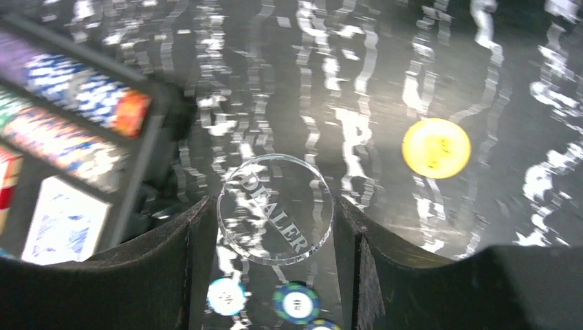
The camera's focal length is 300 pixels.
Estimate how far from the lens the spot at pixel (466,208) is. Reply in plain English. Looks like 257 millimetres.
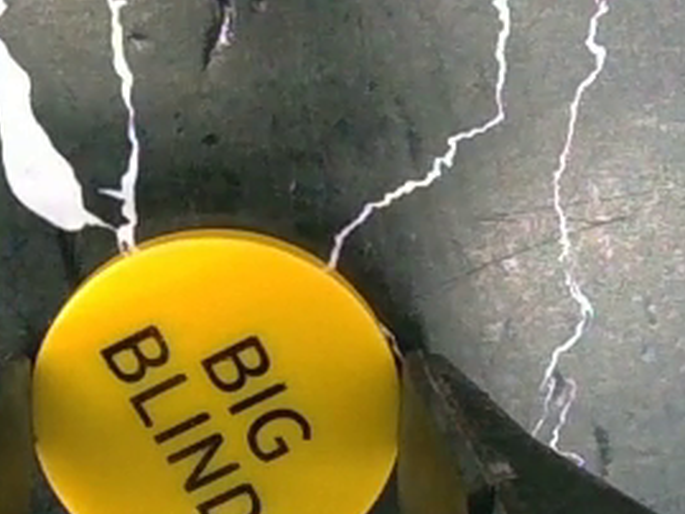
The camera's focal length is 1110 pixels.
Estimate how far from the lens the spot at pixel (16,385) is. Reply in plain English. Looks like 127 millimetres.
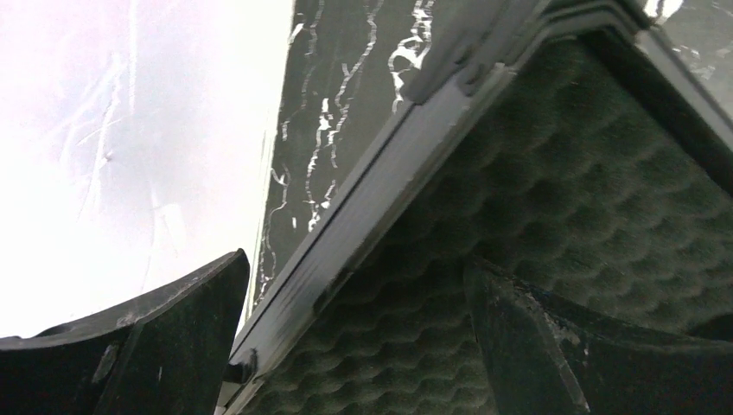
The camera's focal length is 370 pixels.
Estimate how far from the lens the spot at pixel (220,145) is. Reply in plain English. Looks like 334 millimetres.
